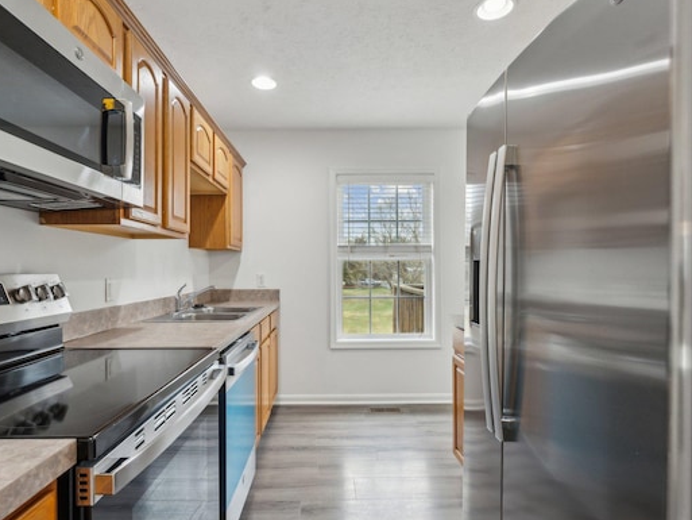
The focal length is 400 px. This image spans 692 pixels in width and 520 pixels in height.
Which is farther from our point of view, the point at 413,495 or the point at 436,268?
the point at 436,268

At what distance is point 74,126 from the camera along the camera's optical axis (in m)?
1.05

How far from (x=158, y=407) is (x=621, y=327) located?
0.99 m

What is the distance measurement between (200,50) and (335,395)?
2790 mm

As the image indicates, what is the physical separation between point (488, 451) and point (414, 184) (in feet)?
8.91

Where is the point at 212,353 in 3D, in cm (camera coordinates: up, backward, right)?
(-34, -140, -48)

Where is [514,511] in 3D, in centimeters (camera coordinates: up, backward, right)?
(-68, -108, 45)

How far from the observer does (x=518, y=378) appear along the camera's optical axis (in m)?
1.02

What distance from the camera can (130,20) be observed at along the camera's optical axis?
149 centimetres

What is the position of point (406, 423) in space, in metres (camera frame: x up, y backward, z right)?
(-1.26, -3.07, 0.46)

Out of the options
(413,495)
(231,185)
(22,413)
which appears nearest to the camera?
(22,413)

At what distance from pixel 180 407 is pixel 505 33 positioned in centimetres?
237

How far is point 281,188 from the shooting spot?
11.6ft

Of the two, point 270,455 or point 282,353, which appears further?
point 282,353

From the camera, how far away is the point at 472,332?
1.40 meters

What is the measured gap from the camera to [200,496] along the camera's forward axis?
49.0 inches

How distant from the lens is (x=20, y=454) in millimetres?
608

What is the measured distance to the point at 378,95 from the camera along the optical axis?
2.91 metres

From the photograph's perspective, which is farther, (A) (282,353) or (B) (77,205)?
(A) (282,353)

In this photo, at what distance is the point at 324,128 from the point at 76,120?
2657 millimetres

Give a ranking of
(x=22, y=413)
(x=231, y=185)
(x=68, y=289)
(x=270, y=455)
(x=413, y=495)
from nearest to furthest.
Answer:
(x=22, y=413)
(x=68, y=289)
(x=413, y=495)
(x=270, y=455)
(x=231, y=185)

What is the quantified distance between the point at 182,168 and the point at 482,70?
1.94 meters

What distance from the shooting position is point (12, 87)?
839mm
